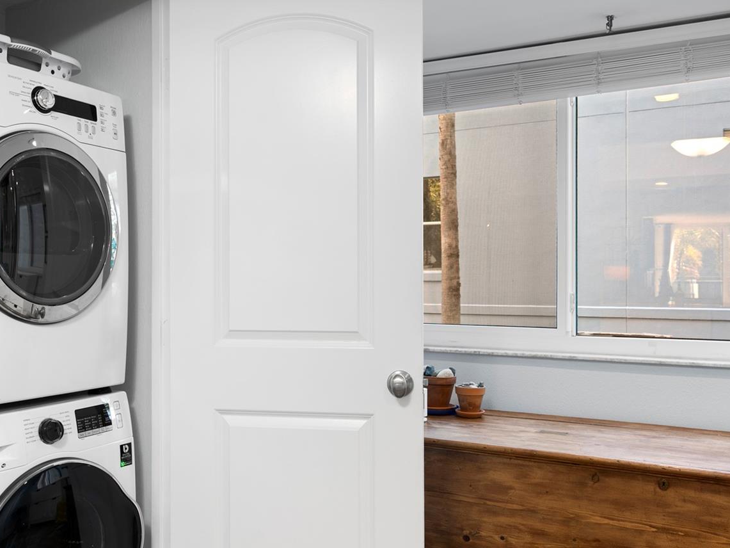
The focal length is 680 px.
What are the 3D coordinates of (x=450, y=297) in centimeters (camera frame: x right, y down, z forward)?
(39, 11, 311)

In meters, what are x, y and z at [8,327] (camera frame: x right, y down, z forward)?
(-0.90, 0.14, 1.66)

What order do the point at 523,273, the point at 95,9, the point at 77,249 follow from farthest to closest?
the point at 523,273, the point at 95,9, the point at 77,249

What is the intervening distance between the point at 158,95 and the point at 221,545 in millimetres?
1358

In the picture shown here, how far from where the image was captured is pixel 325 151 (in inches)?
75.0

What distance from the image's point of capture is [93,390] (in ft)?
6.78

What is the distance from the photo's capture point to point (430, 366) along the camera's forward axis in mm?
2979

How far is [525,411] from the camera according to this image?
112 inches

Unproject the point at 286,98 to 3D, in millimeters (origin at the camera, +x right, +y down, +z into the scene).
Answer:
(-224, -503, 1920)

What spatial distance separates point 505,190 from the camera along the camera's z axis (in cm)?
298

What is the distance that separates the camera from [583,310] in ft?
9.35

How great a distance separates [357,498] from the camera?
1.90 meters

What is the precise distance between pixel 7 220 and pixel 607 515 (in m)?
1.91

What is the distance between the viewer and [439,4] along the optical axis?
2.36 metres

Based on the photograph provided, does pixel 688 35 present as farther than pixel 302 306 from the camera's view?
Yes

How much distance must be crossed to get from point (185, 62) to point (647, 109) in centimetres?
182

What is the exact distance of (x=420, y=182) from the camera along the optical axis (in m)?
1.87

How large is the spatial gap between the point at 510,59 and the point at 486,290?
0.98m

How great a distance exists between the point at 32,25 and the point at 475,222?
195cm

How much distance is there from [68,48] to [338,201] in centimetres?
118

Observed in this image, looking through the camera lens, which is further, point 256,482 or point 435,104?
point 435,104

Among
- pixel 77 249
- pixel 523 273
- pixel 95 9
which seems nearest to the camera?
pixel 77 249

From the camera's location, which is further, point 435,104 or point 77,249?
point 435,104
